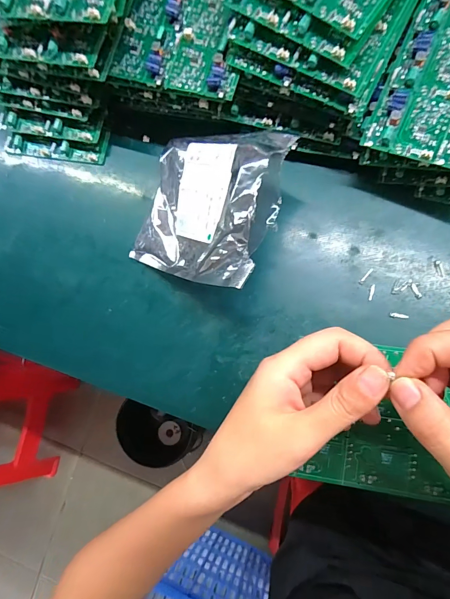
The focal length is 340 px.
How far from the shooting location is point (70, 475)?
1.06 meters

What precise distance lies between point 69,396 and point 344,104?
1060mm

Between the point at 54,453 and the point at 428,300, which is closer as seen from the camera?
the point at 428,300

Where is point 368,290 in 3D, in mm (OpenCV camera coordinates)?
(115, -6, 262)

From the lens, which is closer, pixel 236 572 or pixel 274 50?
pixel 274 50

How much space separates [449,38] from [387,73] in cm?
4.7

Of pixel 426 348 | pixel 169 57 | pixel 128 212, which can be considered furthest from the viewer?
pixel 128 212

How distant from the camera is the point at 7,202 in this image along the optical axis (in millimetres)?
362

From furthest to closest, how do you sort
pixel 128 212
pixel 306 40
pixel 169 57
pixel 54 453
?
pixel 54 453 > pixel 128 212 > pixel 169 57 > pixel 306 40

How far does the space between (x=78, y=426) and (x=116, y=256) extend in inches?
36.93

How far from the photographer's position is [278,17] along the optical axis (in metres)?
0.25

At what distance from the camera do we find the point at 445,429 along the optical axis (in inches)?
5.22

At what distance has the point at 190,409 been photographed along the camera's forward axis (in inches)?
10.74

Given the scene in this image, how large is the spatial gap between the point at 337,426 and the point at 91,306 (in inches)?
9.41

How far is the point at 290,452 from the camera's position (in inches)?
6.31

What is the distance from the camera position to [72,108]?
336 mm

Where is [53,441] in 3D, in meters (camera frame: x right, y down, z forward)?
(-0.533, 0.455, 1.038)

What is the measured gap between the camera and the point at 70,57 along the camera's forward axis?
30.0cm

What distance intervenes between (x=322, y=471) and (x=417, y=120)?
263 millimetres

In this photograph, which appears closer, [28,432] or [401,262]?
[401,262]

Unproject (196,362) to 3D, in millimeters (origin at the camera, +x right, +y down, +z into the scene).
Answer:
(-23, 56, 280)

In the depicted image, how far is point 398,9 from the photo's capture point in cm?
25.6

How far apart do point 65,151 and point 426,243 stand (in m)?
0.34
